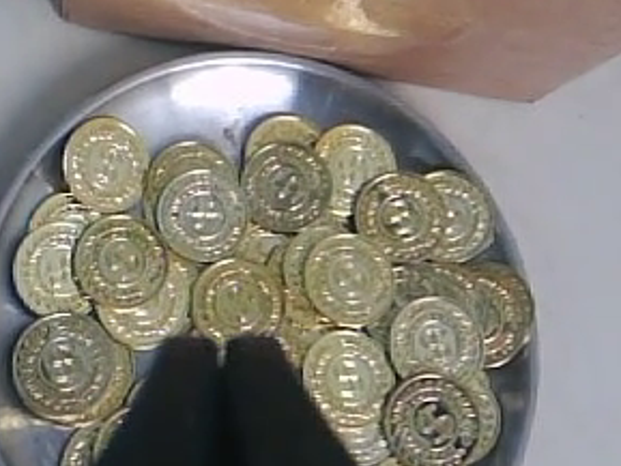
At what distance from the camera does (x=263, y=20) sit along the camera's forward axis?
36.7cm

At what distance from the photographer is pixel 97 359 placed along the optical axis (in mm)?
362

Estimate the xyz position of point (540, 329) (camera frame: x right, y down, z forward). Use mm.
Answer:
(85, 35, 412)

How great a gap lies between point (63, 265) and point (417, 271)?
128mm

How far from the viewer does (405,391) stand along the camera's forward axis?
382 millimetres

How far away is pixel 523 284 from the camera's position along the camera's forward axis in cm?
39.8

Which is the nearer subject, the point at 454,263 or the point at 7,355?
the point at 7,355

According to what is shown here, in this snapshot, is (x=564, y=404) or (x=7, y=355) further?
(x=564, y=404)

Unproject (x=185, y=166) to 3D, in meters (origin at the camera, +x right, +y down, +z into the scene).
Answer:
(-0.046, -0.024, 0.386)

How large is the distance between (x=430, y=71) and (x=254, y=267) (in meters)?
0.10

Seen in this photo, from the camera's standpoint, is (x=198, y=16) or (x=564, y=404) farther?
(x=564, y=404)

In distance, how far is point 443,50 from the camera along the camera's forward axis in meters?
0.39

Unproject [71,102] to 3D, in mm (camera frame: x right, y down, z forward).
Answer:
(-88, -48, 384)

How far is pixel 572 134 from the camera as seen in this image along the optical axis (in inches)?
17.15

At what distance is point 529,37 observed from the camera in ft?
1.23

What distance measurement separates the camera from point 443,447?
1.248 ft

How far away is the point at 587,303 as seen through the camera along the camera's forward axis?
42.0 centimetres

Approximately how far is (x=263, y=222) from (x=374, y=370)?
0.07m

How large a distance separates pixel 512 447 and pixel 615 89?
155 mm

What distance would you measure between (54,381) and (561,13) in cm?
20.8

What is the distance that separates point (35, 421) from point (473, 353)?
0.504 feet
